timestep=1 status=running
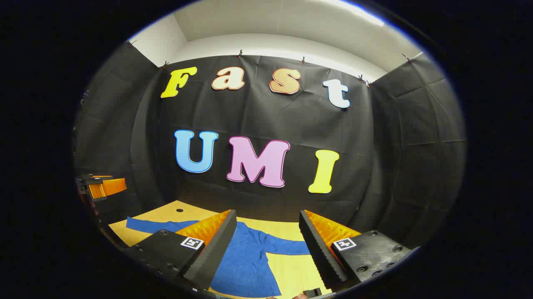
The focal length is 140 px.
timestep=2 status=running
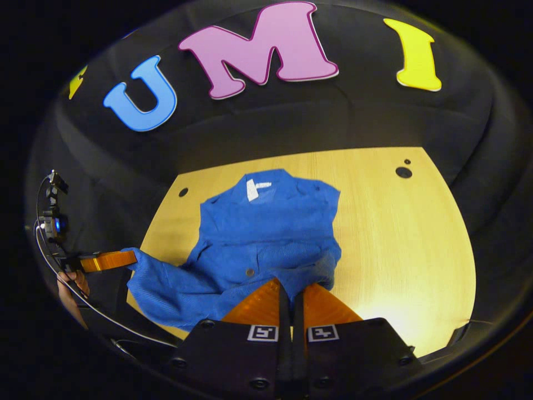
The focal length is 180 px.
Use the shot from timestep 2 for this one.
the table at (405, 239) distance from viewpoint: 12 in
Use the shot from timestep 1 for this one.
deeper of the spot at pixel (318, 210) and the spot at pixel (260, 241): the spot at pixel (318, 210)
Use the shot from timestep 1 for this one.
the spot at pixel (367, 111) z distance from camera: 33 in
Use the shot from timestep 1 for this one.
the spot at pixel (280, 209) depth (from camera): 32 in
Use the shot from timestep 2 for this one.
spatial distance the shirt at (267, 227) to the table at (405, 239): 14 in
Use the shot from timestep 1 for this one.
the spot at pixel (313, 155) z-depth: 31 in
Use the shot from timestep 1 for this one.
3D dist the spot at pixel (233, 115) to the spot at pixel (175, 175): 25 in
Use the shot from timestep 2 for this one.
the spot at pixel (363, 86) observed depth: 13 in
